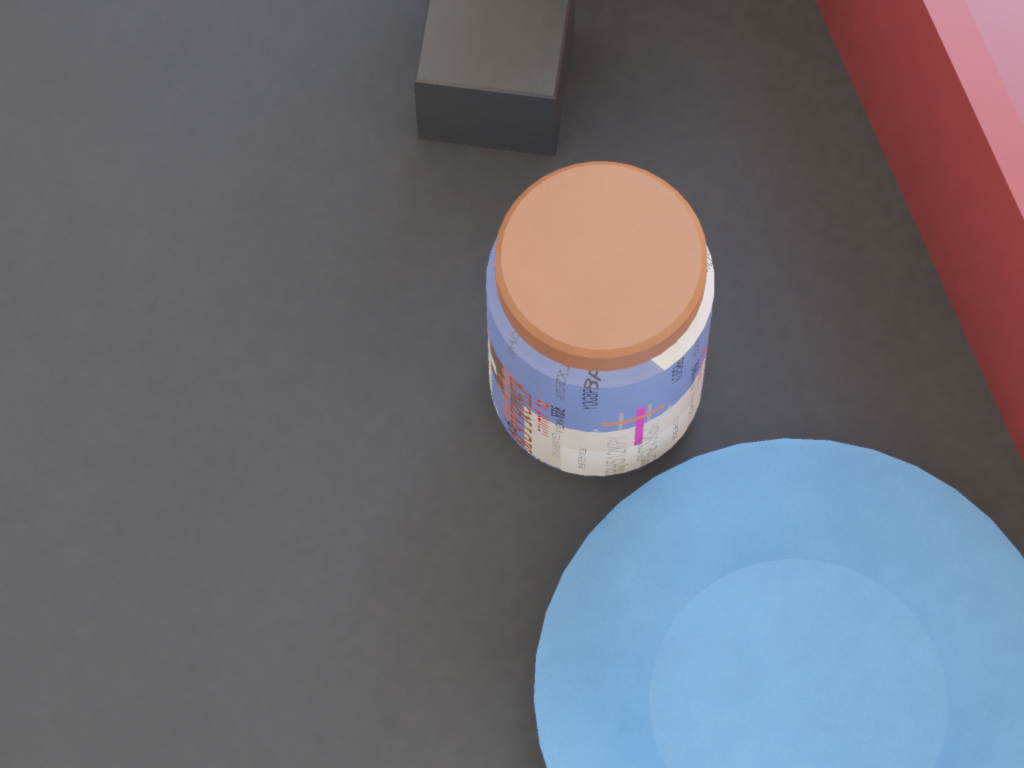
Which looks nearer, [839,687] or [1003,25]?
[839,687]

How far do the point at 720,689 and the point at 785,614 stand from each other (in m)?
0.03

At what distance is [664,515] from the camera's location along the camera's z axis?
1.15 metres

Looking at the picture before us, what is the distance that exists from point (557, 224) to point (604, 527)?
0.11m

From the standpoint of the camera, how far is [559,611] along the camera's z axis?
3.722ft

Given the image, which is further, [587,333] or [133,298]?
[133,298]

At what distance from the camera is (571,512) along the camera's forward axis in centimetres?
116.4

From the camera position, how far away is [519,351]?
108.9cm

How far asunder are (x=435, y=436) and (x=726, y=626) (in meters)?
0.12

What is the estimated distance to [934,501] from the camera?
45.19 inches

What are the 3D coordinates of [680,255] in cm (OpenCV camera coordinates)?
(5.1, -3.9, 108.0)

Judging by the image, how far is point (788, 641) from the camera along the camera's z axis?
45.03 inches

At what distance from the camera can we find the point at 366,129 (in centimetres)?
121.3

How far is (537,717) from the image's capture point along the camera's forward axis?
3.681 ft

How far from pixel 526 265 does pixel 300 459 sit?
133 mm

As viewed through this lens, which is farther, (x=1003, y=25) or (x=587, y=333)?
(x=1003, y=25)

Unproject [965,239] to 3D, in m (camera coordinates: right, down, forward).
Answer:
(0.146, -0.046, 1.143)
